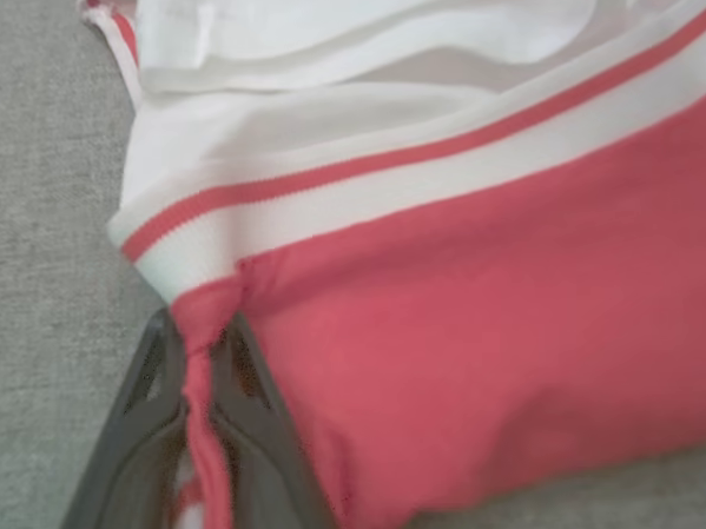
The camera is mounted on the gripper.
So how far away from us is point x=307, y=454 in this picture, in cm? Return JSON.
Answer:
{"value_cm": 7.3}
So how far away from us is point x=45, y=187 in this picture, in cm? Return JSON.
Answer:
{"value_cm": 11.3}
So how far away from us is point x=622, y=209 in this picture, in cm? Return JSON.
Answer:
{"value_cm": 11.4}
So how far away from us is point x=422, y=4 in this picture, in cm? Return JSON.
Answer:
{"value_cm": 12.9}
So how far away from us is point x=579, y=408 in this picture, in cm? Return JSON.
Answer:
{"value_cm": 9.3}
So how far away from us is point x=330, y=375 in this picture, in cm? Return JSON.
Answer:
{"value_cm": 8.9}
